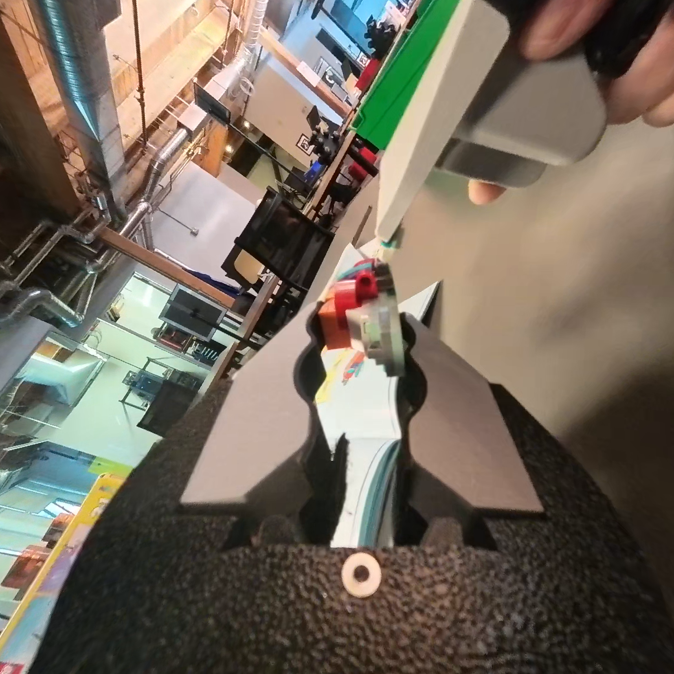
### In this picture, how far from the camera is point (635, 229)?
13.1 centimetres.

### Am I right that point (51, 650) is closer to the camera than point (422, 360), or not? Reply YES or NO.
YES.

### ok so point (515, 372) and point (415, 375), which one is further away from the camera in this shot
Point (515, 372).

### Guess how far point (468, 205) is from the lens.
26.9 centimetres.

### Compute the norm of the vector from point (422, 360) to point (51, 650).
9.2 centimetres.

### What's the depth to point (538, 191)?
19.9 centimetres.

### Q: distance between point (538, 191) and point (635, 229)?
8.2 centimetres.

